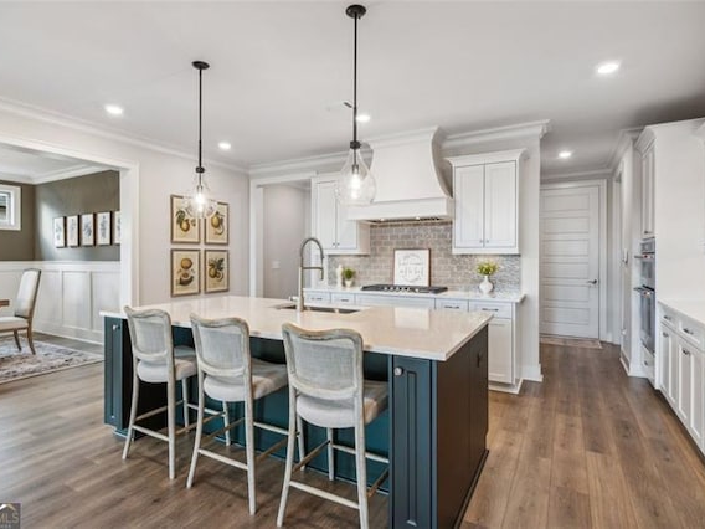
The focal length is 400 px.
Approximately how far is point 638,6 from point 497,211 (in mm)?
2128

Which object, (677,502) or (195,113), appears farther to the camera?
(195,113)

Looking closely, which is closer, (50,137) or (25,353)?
(50,137)

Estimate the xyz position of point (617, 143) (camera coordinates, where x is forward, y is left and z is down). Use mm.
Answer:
(4822, -3091, -1414)

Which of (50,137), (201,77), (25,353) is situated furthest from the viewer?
(25,353)

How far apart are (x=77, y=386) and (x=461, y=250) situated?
4.14 metres

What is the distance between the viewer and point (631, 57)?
280 cm

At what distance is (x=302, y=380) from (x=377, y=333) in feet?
1.48

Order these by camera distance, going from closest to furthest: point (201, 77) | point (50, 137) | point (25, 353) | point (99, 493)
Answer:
1. point (99, 493)
2. point (201, 77)
3. point (50, 137)
4. point (25, 353)

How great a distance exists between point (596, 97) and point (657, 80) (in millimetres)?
410

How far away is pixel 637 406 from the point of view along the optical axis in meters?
3.57

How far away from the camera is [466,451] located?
216cm

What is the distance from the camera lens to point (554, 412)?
3.42 metres

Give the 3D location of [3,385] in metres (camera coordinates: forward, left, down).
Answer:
(3.90, 3.47, 1.20)

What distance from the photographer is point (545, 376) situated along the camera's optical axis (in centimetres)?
441

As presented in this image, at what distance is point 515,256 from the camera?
4.36 meters

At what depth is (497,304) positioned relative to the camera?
390 centimetres

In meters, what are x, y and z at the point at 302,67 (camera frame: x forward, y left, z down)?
(2.91, 0.37, -1.42)

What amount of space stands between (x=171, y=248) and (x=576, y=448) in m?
4.61

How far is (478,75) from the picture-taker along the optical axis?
3063mm

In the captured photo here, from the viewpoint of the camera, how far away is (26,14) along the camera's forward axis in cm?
224

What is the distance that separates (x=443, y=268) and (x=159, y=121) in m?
3.47

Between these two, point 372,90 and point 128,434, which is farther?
point 372,90
